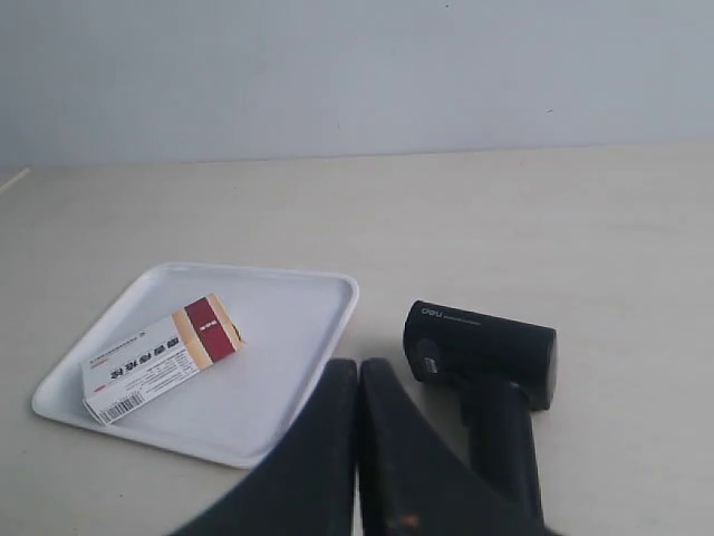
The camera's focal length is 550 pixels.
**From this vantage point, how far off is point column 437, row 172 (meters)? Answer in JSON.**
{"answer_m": 0.628}

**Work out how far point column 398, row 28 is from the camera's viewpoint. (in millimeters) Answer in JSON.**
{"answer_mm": 569}

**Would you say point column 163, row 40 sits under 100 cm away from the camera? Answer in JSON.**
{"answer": true}

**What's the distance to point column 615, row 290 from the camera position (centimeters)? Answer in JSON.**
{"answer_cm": 43.2}

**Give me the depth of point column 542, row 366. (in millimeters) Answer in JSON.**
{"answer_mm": 327}

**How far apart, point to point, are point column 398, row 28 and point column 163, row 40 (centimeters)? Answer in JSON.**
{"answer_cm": 30.4}

